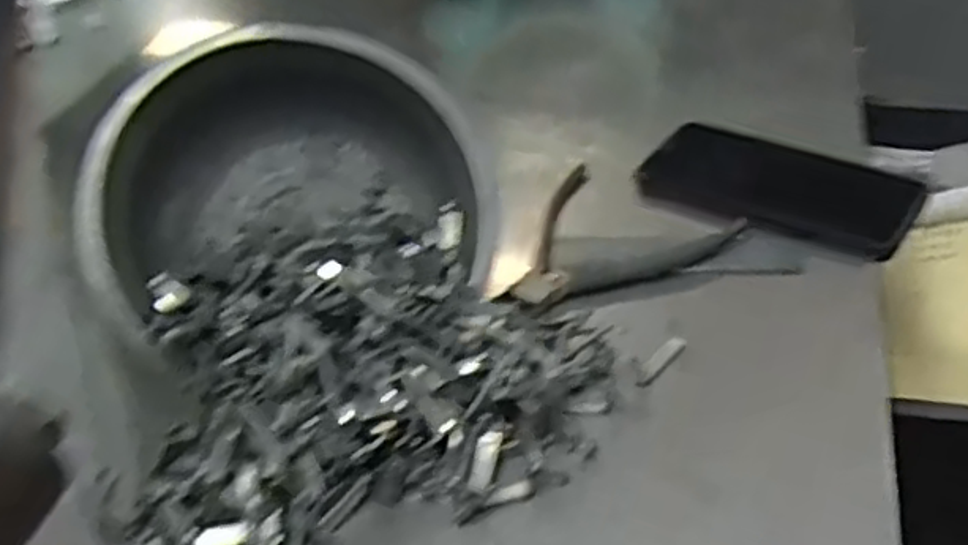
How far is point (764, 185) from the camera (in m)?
0.566
